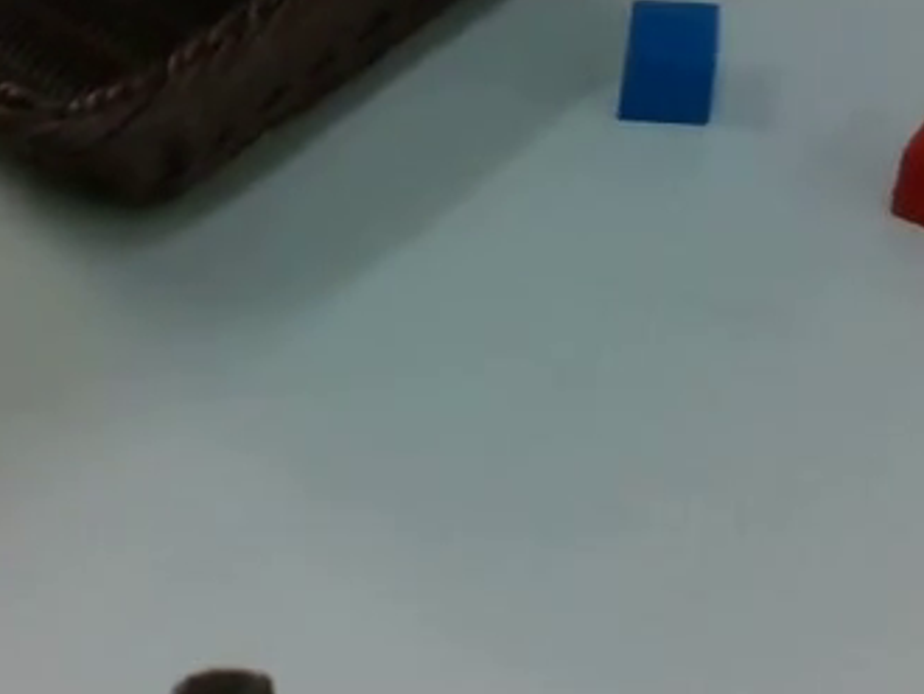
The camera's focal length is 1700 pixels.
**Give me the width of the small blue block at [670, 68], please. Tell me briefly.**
About 2.7 centimeters.

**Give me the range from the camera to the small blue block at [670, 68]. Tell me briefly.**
54.8 centimeters.

